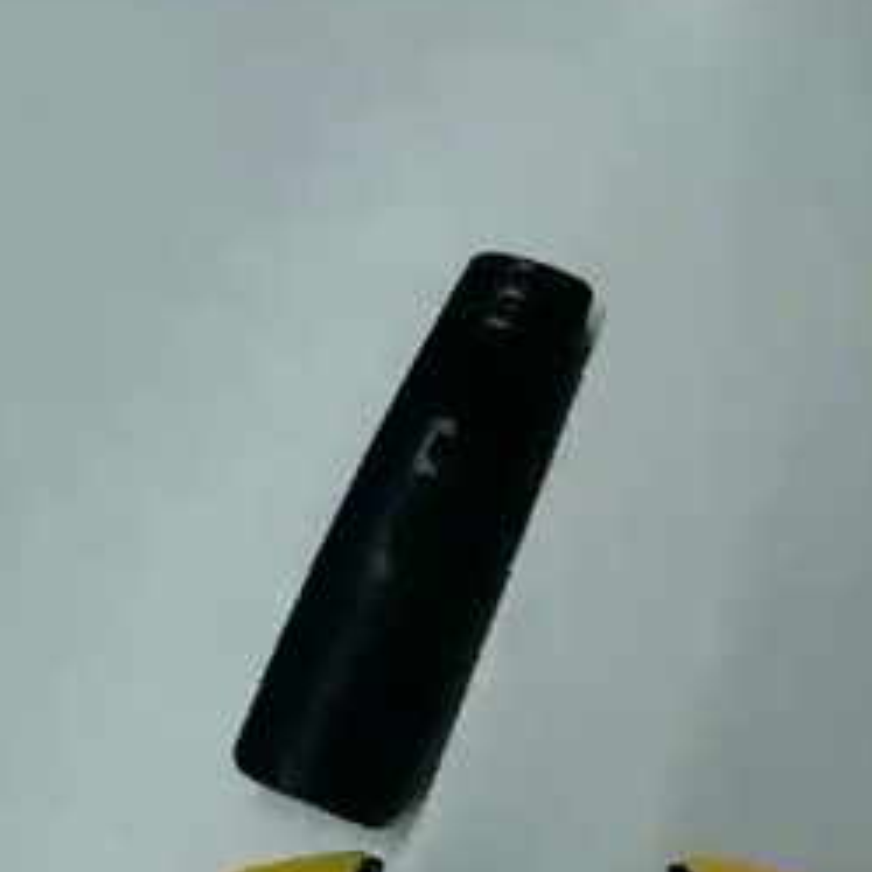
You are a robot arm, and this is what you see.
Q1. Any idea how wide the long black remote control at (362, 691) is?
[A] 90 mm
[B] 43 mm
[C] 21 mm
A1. [B]

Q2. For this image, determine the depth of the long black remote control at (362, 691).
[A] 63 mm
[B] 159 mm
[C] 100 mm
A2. [B]

